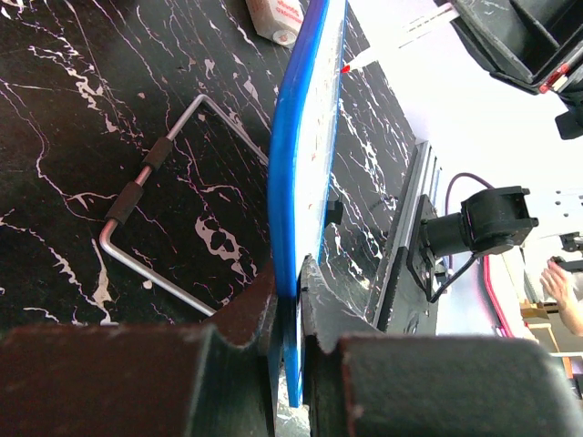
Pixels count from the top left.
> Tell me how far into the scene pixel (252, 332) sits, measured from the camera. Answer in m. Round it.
It's roughly 0.08 meters from the lens.
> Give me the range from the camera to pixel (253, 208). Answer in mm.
I'd say 289 millimeters.
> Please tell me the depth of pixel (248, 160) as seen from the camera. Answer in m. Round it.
Roughly 0.30 meters.
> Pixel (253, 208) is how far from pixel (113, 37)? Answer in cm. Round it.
They're about 15 centimeters apart.
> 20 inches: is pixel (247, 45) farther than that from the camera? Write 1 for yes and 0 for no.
0
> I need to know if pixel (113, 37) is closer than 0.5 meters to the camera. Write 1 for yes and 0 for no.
1
